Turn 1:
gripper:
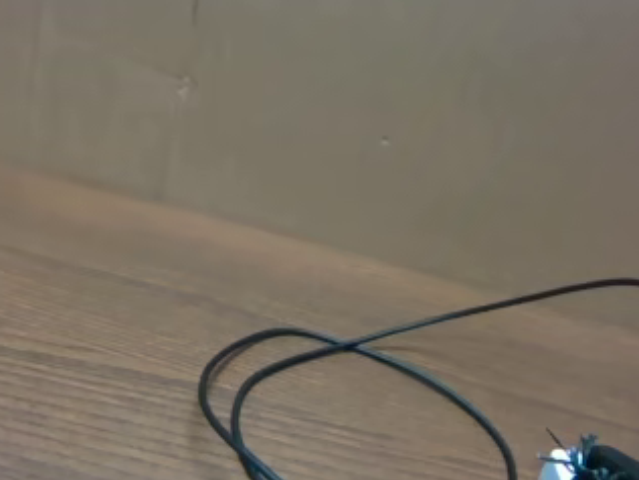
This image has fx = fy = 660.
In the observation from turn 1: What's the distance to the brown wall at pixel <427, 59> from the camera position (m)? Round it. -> 0.58
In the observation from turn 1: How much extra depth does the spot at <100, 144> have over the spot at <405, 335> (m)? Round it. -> 0.10
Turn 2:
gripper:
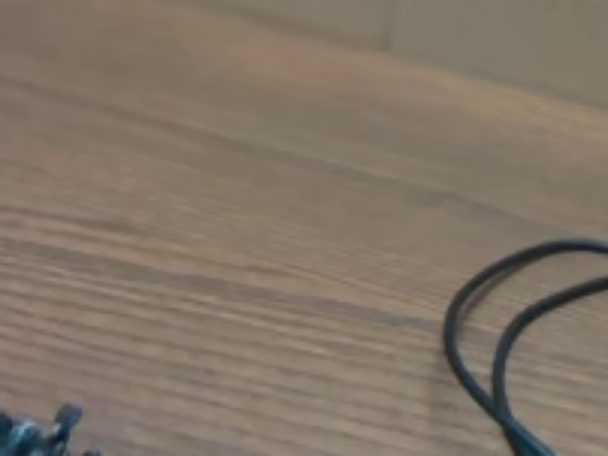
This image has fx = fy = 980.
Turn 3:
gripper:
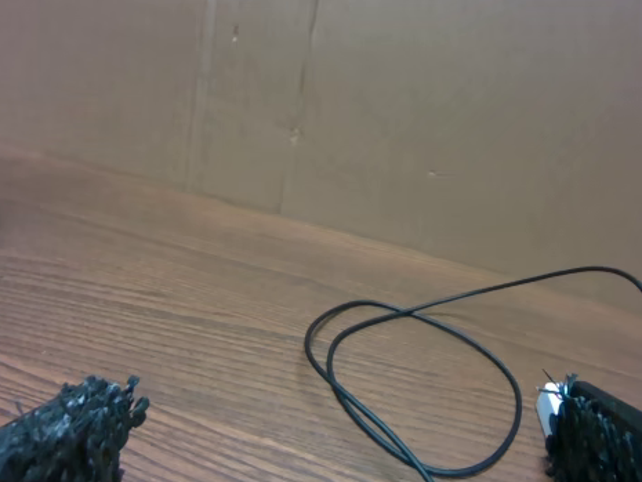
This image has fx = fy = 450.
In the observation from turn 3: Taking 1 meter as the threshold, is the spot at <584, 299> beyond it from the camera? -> No
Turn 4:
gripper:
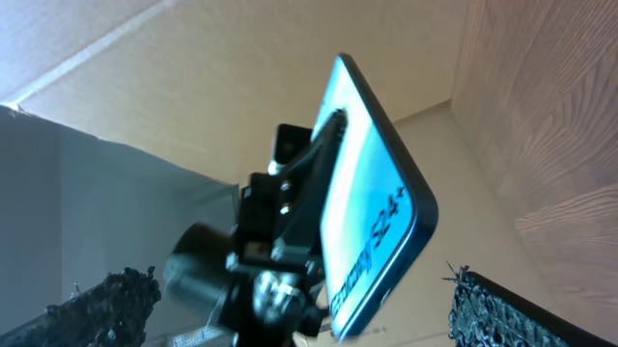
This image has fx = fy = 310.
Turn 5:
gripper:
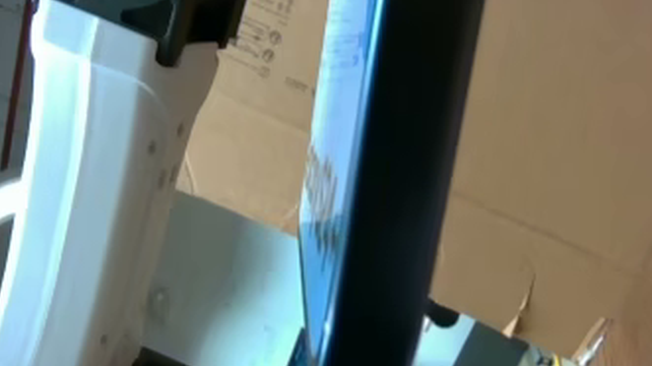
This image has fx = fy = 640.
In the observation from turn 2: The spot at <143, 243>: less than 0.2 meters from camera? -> No
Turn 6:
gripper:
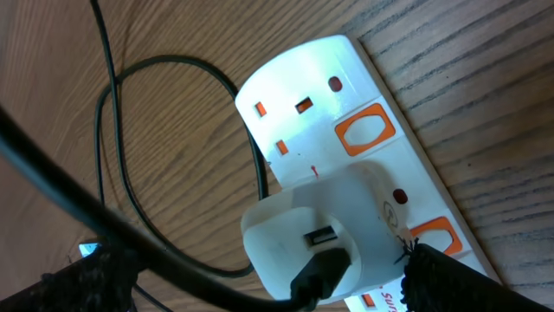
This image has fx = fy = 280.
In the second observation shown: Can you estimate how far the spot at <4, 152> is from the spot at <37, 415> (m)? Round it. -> 0.18
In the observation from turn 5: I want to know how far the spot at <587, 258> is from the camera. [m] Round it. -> 0.80
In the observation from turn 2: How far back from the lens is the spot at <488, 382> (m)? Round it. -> 0.39
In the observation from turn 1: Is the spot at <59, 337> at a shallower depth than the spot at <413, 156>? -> Yes
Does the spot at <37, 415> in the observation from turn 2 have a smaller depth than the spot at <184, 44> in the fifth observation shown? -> No
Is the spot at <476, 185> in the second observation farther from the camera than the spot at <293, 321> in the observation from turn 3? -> Yes
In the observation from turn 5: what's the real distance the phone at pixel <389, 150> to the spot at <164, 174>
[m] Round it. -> 0.25
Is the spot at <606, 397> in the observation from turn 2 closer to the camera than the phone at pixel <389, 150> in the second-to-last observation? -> No
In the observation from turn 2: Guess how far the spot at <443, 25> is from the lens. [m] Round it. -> 0.63
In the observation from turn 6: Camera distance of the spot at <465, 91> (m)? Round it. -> 0.12
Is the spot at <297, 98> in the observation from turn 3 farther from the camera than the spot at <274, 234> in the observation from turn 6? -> Yes
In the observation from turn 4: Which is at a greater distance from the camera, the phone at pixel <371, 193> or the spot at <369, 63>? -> spot at <369, 63>
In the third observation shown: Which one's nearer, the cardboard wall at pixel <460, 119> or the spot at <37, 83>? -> cardboard wall at pixel <460, 119>
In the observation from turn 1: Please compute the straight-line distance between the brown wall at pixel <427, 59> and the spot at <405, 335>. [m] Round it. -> 0.24
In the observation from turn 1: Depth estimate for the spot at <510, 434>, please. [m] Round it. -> 0.45
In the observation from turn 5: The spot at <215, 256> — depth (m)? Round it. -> 4.36
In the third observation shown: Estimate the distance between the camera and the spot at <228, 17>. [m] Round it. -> 0.58
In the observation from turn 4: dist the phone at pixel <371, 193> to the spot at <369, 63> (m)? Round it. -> 0.58
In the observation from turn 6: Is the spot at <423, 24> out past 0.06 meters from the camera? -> Yes
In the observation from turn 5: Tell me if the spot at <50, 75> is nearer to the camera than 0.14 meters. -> No
